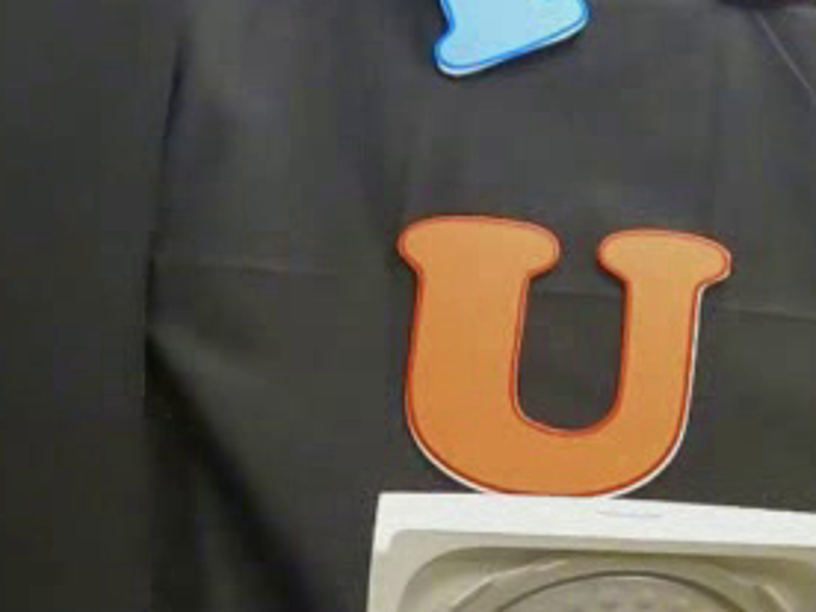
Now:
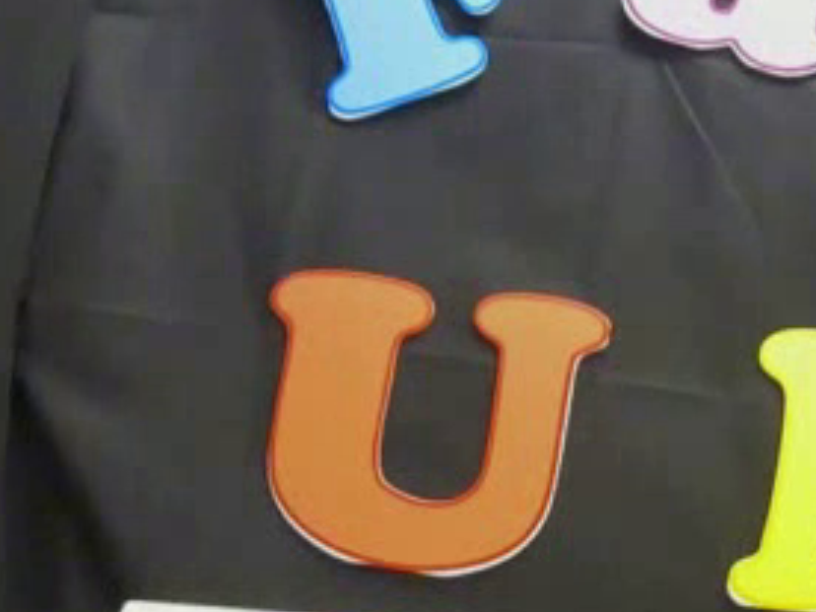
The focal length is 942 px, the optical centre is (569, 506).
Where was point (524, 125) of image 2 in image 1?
[629, 74]
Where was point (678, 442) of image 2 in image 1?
[801, 364]
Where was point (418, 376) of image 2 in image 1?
[548, 313]
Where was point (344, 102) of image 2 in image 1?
[452, 58]
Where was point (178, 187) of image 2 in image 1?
[296, 145]
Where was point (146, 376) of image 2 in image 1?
[279, 327]
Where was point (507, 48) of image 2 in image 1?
[605, 3]
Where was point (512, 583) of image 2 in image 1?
hidden
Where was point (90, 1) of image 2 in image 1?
out of view
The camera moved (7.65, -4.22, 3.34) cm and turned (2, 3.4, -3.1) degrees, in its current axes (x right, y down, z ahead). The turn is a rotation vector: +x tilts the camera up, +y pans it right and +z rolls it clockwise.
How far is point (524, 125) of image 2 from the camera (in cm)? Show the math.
Same point in image 1: (629, 74)
Lens distortion: too large to triangulate
Depth by eye ≈ 80.6 cm
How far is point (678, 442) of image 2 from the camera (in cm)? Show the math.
Same point in image 1: (801, 364)
Lens distortion: too large to triangulate
Depth by eye ≈ 82.5 cm
